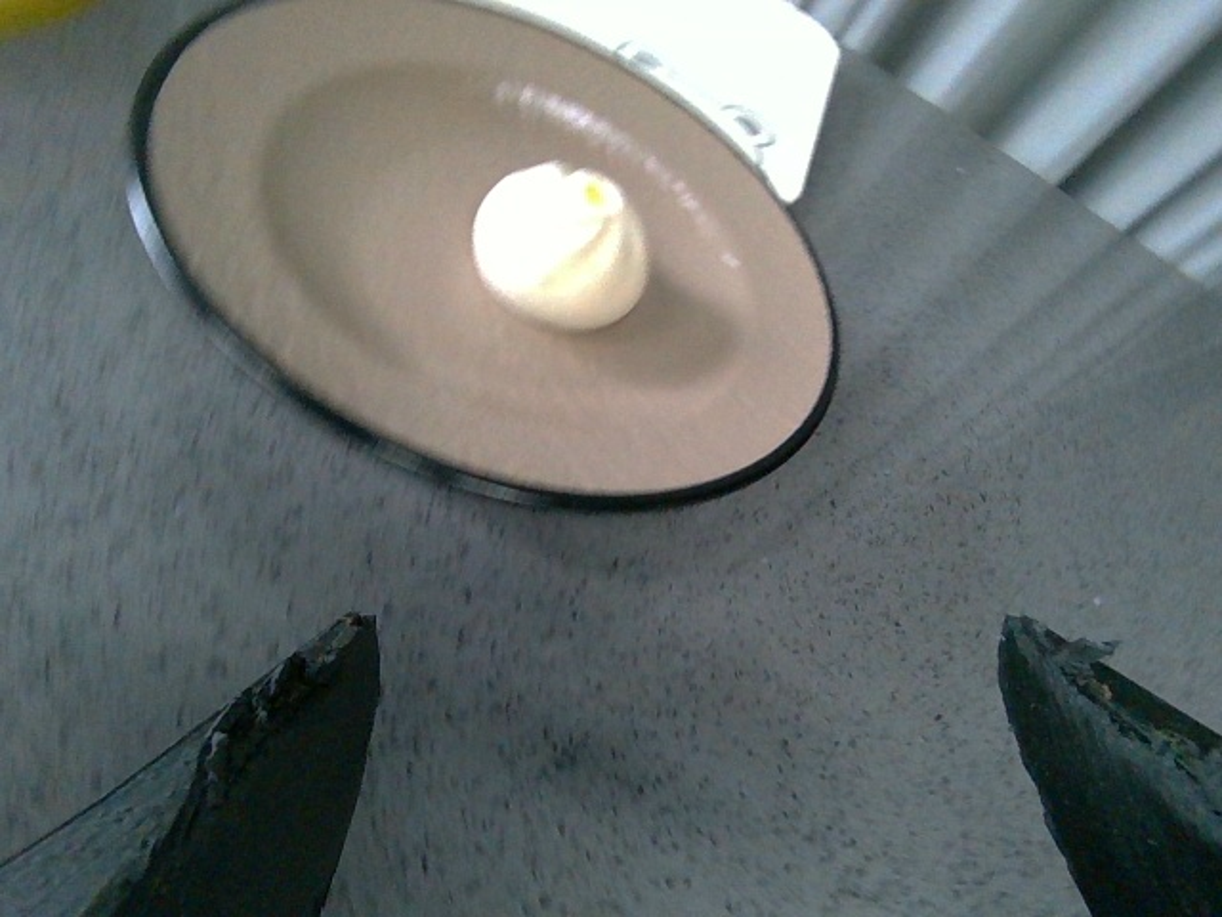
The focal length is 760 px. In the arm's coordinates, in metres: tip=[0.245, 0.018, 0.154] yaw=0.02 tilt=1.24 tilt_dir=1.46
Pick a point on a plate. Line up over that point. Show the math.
Plate: at (327, 230)
Where the gripper would land: (467, 834)
Gap right in the picture ~ -0.074 m
Gap up in the picture ~ 0.157 m
Picture right, in the arm's axes = (cos(yaw), sin(yaw)) = (cos(0.02), sin(0.02)) = (1.000, 0.020)
Picture up, in the arm's axes = (-sin(yaw), cos(yaw)) = (-0.020, 1.000)
Move = gap right * picture right + gap up * picture up = -0.074 * (1.000, 0.020) + 0.157 * (-0.020, 1.000) = (-0.077, 0.156) m
Target = tip + move = (0.245, 0.018) + (-0.077, 0.156) = (0.168, 0.174) m
Distance to move = sqrt((-0.077)**2 + 0.156**2) = 0.174 m
Already lined up (within 0.02 m)? 0.174 >= 0.02, so no
